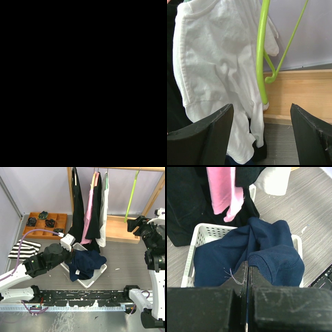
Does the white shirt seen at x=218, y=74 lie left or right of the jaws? left
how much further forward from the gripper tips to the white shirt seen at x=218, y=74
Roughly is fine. 5 inches
